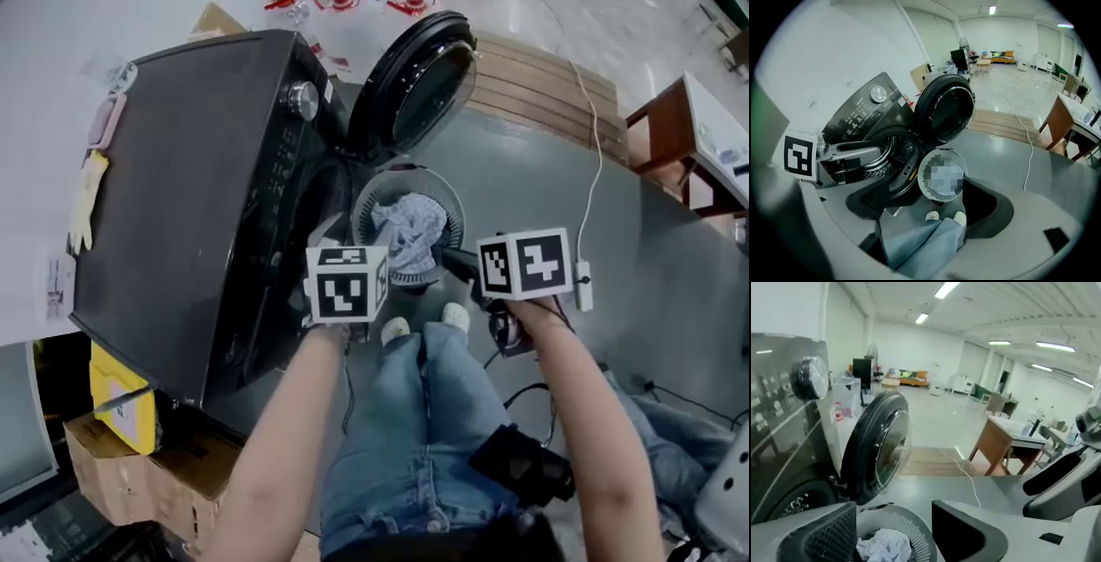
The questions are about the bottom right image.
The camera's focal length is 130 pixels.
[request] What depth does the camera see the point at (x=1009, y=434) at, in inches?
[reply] 43.0 inches
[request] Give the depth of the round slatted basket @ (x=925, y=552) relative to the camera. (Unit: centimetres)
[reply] 40.2 centimetres
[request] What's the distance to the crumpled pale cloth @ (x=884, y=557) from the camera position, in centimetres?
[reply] 35.3 centimetres
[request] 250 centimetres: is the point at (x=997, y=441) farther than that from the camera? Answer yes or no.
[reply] no
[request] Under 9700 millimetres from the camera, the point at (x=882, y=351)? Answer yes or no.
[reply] yes
